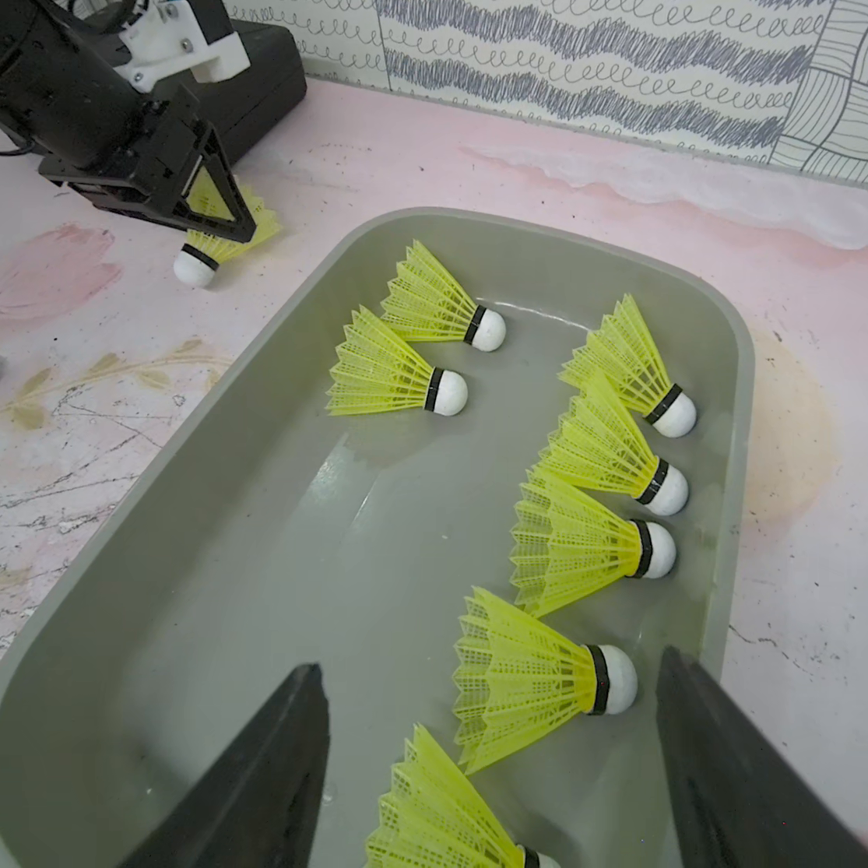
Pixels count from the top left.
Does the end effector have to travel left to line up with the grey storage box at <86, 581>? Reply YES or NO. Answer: YES
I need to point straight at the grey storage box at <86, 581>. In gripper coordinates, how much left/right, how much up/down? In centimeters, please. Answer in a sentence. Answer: The alignment correction needed for the grey storage box at <86, 581> in the gripper's own frame is 17.2 centimetres to the left and 7.8 centimetres down.
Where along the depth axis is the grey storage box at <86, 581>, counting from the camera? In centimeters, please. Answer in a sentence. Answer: The distance between the lens and the grey storage box at <86, 581> is 22.1 centimetres.
